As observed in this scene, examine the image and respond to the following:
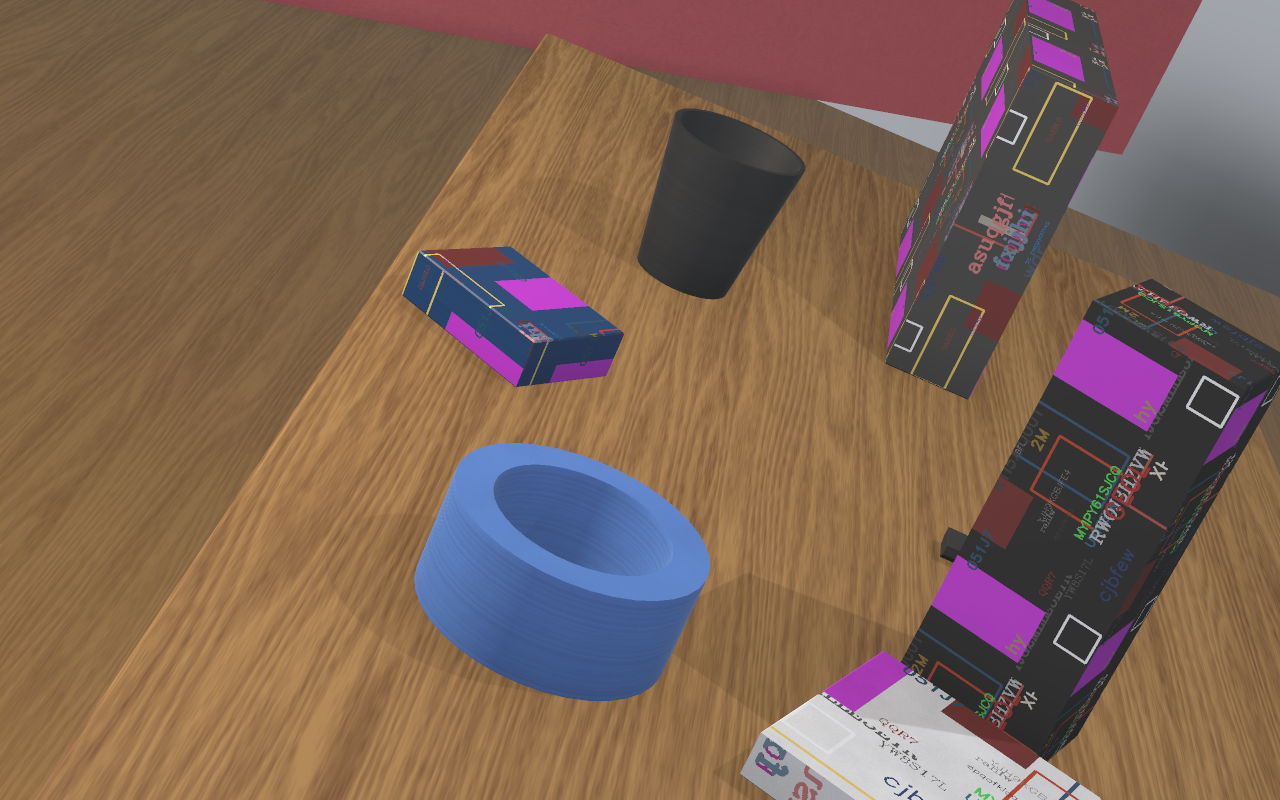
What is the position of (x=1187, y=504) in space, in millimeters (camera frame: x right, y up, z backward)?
(216, -41, -834)

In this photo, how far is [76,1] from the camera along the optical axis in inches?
158.58

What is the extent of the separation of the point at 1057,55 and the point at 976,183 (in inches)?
3.88

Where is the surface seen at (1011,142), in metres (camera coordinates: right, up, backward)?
(0.210, 0.146, -1.196)

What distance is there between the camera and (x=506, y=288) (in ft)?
3.485

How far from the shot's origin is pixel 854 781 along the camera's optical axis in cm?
79.0

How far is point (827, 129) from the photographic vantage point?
5310 millimetres

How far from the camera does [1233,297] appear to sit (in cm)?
540.5

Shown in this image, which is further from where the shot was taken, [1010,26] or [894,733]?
[1010,26]

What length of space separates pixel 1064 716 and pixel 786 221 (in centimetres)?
60.6

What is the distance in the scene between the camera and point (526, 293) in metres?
1.067

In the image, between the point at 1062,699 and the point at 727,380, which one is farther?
the point at 727,380

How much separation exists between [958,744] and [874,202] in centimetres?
75.2

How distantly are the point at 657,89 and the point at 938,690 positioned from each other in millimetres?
793

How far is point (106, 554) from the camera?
8.058 ft

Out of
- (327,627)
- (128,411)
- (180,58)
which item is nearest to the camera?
(327,627)

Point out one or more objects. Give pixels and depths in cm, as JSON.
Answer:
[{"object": "box", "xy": [1093, 512], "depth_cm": 84.0}]

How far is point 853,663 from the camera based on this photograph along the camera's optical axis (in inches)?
36.11
